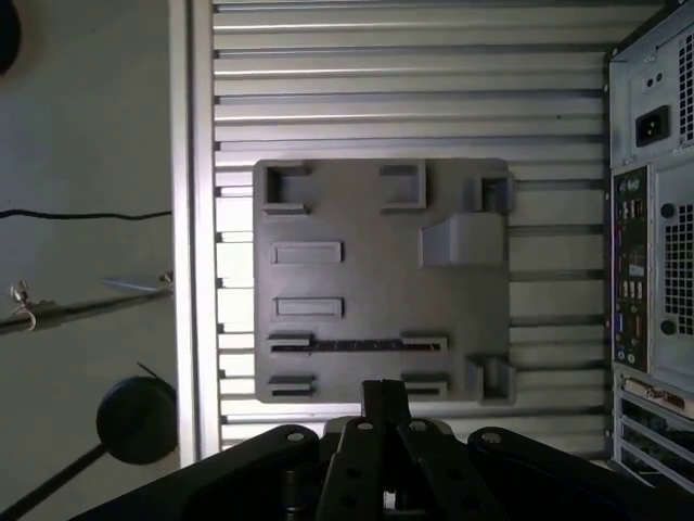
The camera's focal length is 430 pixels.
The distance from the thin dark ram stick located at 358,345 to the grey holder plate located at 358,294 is 4.3 centimeters.
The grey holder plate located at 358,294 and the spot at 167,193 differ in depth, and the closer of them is the grey holder plate located at 358,294.
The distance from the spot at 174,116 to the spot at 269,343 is 21.2 centimeters.
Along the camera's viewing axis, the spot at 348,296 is 36.1 centimeters out.
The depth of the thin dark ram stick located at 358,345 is 36.0 centimeters.
